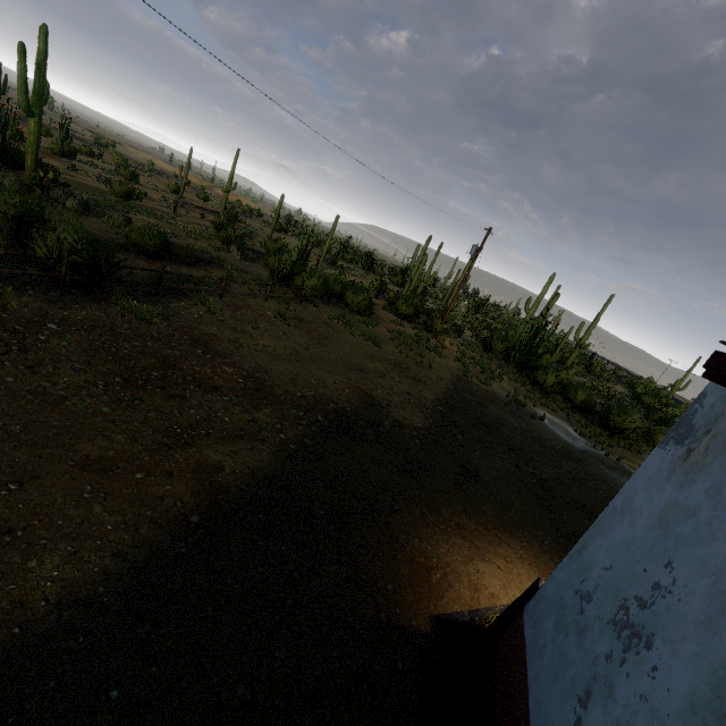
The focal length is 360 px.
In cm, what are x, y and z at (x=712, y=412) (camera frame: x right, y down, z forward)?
(293, 41, 304)

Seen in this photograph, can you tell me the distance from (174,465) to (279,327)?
8889mm

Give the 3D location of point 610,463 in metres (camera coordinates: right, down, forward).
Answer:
(10.81, 4.38, 15.84)

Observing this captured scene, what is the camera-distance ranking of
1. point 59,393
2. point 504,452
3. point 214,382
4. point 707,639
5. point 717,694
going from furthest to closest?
point 504,452 → point 214,382 → point 59,393 → point 707,639 → point 717,694

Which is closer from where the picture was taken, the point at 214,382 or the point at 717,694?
the point at 717,694

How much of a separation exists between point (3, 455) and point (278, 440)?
362cm

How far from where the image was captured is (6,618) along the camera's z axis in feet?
9.98

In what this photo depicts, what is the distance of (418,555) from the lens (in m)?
5.60

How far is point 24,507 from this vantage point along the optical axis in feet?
12.7

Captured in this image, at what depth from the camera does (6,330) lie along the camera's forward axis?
684 cm

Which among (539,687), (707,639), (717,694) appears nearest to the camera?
(717,694)

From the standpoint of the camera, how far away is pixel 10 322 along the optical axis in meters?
7.21

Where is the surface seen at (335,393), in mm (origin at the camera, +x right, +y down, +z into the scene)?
(-765, 827, 9992)

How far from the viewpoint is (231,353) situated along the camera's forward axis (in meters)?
9.80

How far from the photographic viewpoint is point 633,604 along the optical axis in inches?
108

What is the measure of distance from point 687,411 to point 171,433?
21.6 feet

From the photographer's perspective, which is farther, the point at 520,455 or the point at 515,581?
the point at 520,455

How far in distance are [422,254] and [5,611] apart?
39.3m

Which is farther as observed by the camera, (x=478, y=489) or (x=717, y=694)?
(x=478, y=489)

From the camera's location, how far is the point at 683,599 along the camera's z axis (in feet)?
7.80

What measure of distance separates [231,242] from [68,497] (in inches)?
997

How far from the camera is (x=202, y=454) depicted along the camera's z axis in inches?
221

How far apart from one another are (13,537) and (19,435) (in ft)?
5.56
